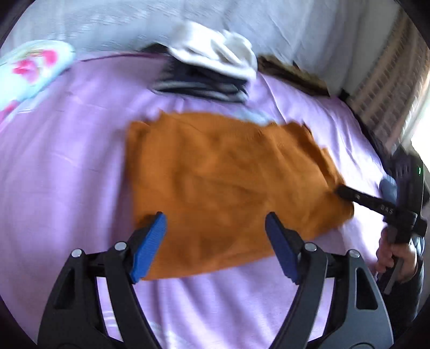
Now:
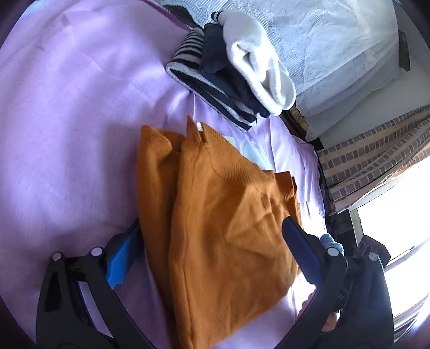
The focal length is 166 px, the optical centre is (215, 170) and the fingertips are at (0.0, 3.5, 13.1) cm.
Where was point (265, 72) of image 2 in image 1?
[214, 51]
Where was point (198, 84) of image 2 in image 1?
[181, 88]
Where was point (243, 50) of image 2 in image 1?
[182, 49]
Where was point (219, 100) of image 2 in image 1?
[203, 90]
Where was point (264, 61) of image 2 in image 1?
[206, 46]
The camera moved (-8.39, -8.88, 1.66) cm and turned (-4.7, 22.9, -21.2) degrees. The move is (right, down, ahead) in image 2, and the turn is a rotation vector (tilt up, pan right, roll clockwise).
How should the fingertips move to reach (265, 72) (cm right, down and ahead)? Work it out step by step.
Match in image 1: (214, 51)
Lens distortion: noticeable, but triangulation still works here
With the camera's turn undone = (214, 51) rotated by (4.7, -22.9, 21.2) degrees = (196, 21)
Disparity in x = 196 - 265 = -69 px
Pixels from centre = 196 - 215 = -19 px
Depth = (focal length * move right - pixels from centre * move ahead) / disparity = (166 * (-8.39) - (-19) * 1.66) / (-69) = (-1392.74 - (-31.54)) / (-69) = -1361.2 / (-69) = 19.7 cm
Right of the camera: about 7.2 cm
Down from the camera: about -14.1 cm
Offset = (right, down, depth) - fingertips = (7.2, -14.1, 19.7) - (0.0, 3.5, 13.1) = (7.2, -17.6, 6.6) cm
Between the fingers? no
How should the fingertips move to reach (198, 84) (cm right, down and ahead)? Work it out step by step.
Match in image 1: (181, 88)
Lens distortion: noticeable, but triangulation still works here
With the camera's turn undone = (181, 88) rotated by (4.7, -22.9, 21.2) degrees = (144, 35)
Disparity in x = 144 - 198 = -54 px
Pixels from centre = 144 - 215 = -71 px
Depth = (focal length * move right - pixels from centre * move ahead) / disparity = (166 * (-8.39) - (-71) * 1.66) / (-54) = (-1392.74 - (-117.86)) / (-54) = -1274.88 / (-54) = 23.6 cm
Right of the camera: about -2.6 cm
Down from the camera: about -13.8 cm
Offset = (right, down, depth) - fingertips = (-2.6, -13.8, 23.6) - (0.0, 3.5, 13.1) = (-2.6, -17.3, 10.5) cm
Between the fingers? no
